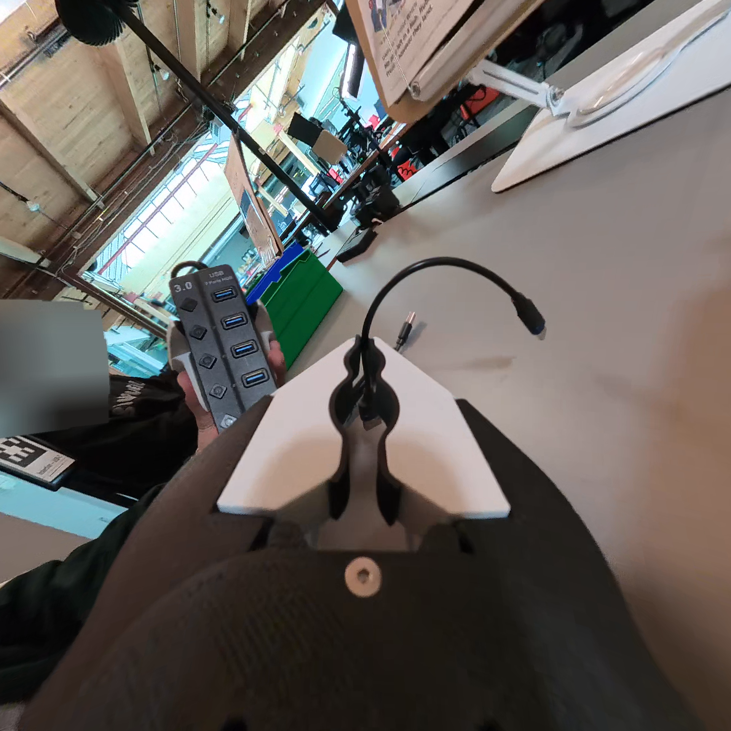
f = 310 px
From where this photo was taken, how far away is the surface at column 567, row 351 (meters)? Number only.
0.178
What's the distance from my viewpoint to the surface at column 382, row 63 (meters)? Number only.
0.320
Judge whether the surface at column 254, row 227 lies more than 2 meters away from the camera. Answer yes or no.
No.
Could you estimate how far the surface at column 395, row 160 is from the camera (meters)? Number only.
2.706
0.87 meters — is the surface at column 505, row 122 closer than that to the camera? Answer yes or no.
Yes.
